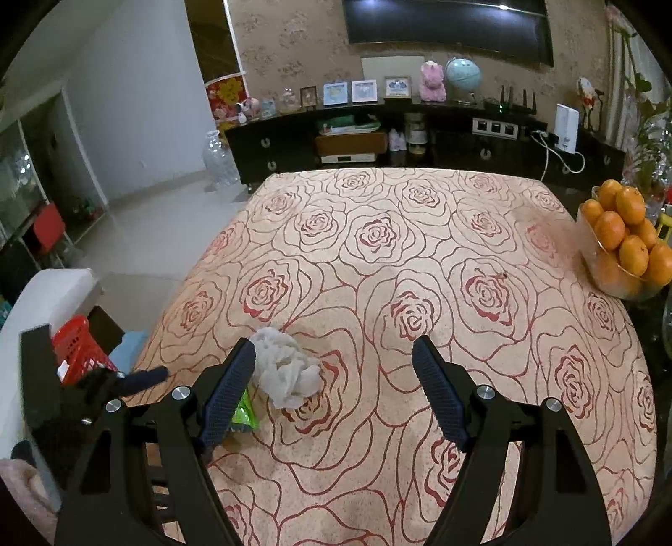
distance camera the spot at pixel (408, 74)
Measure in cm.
113.3 cm

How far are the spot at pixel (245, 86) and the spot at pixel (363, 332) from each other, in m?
1.860 m

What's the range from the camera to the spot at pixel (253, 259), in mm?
352 mm

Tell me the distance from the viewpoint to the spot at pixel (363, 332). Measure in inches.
9.6 in

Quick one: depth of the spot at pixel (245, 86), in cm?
134.8 cm

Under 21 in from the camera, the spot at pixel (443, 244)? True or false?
True

